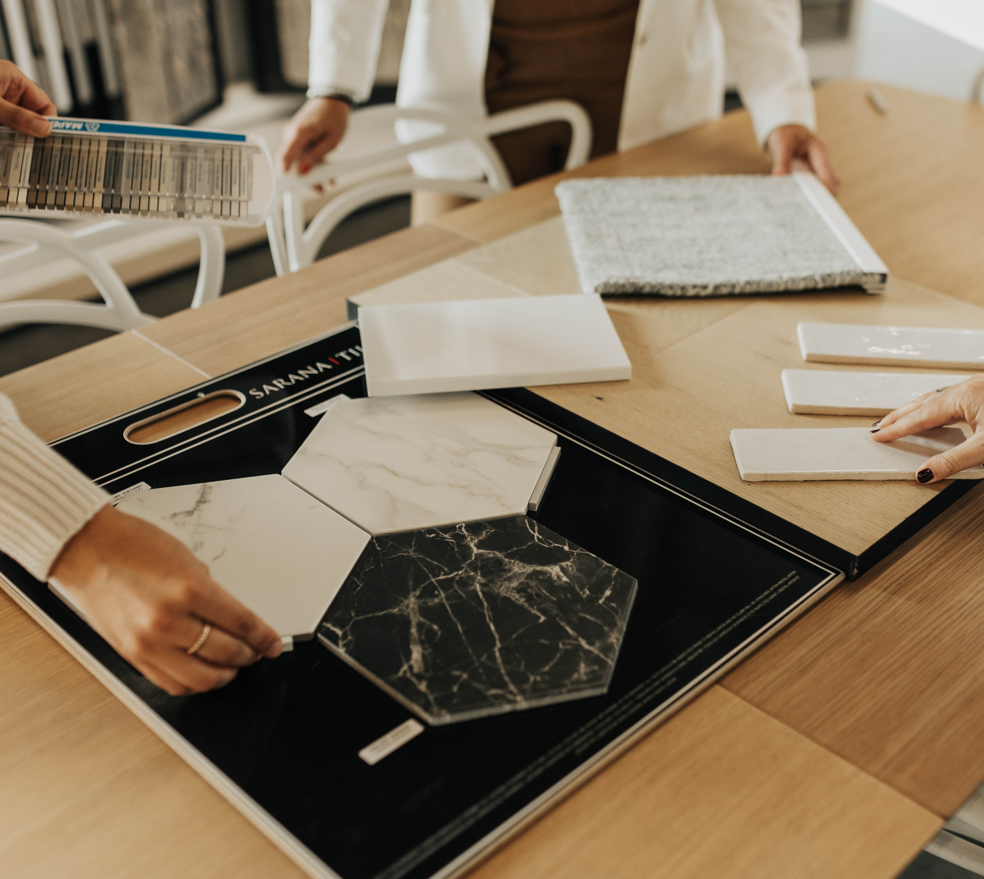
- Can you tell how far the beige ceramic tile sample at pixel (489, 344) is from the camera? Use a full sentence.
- The beige ceramic tile sample at pixel (489, 344) appears at a camera distance of 3.9 ft.
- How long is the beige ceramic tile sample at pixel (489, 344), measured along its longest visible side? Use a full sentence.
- Taking its longest dimension, the beige ceramic tile sample at pixel (489, 344) measures about 0.8 ft.
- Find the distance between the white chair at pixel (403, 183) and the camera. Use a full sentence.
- The white chair at pixel (403, 183) is at a depth of 5.3 ft.
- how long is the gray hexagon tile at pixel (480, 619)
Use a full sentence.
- The length of the gray hexagon tile at pixel (480, 619) is about 0.7 ft.
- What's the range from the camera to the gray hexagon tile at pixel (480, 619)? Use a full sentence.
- Judging by eye, the gray hexagon tile at pixel (480, 619) is 3.1 ft from the camera.
